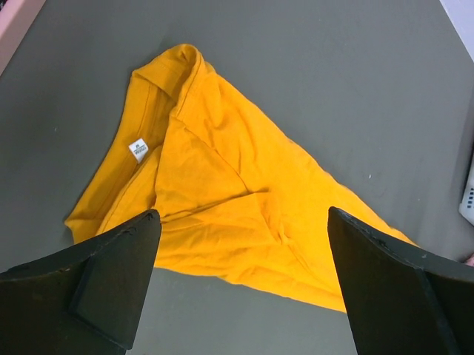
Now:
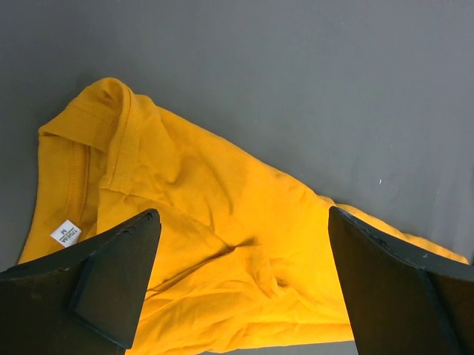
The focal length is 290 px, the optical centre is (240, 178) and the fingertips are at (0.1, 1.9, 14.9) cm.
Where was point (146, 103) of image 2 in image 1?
[210, 69]
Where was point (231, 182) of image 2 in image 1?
[258, 136]
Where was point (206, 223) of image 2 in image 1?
[234, 167]
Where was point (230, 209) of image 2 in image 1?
[254, 158]
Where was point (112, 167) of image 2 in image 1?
[181, 102]
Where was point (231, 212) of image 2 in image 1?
[254, 161]
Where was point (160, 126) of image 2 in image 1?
[216, 86]
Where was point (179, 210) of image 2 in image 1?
[217, 151]
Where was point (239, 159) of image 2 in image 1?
[266, 123]
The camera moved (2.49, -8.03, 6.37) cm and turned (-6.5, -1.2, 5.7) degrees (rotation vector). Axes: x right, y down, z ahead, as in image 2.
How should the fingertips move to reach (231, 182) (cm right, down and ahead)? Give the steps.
Match in image 1: (258, 136)
Lens distortion: small
Corrected for the turn = (258, 136) rotated by (6.5, 1.2, -5.7) degrees = (259, 100)
Disparity in y = 100 - 182 = -82 px
Pixels from centre = 100 - 178 = -78 px
Depth = (focal length * move down - pixels from centre * move ahead) / disparity = (290 * (-8.03) - (-78) * 6.37) / (-82) = (-2328.7 - (-496.86)) / (-82) = -1831.84 / (-82) = 22.3 cm
Right of the camera = (x - centre x) * depth / focal length = (231 - 240) * 22.3 / 290 = -0.7 cm
Down from the camera = (y - centre y) * depth / focal length = (182 - 178) * 22.3 / 290 = 0.3 cm
Offset = (right, down, depth) - fingertips = (-0.7, 0.3, 22.3) - (0.1, 1.9, 14.9) = (-0.8, -1.6, 7.4) cm
Between the fingers? no
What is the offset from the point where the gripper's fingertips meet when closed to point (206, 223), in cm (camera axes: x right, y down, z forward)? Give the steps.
Match in image 1: (234, 167)
Lens distortion: small
Corrected for the turn = (234, 167) rotated by (6.5, 1.2, -5.7) degrees = (237, 134)
Disparity in y = 134 - 223 = -89 px
Pixels from centre = 134 - 178 = -44 px
Depth = (focal length * move down - pixels from centre * move ahead) / disparity = (290 * (-8.03) - (-44) * 6.37) / (-89) = (-2328.7 - (-280.28)) / (-89) = -2048.42 / (-89) = 23.0 cm
Right of the camera = (x - centre x) * depth / focal length = (206 - 240) * 23.0 / 290 = -2.7 cm
Down from the camera = (y - centre y) * depth / focal length = (223 - 178) * 23.0 / 290 = 3.6 cm
Offset = (right, down, depth) - fingertips = (-2.7, 3.6, 23.0) - (0.1, 1.9, 14.9) = (-2.8, 1.7, 8.1) cm
Between the fingers? no
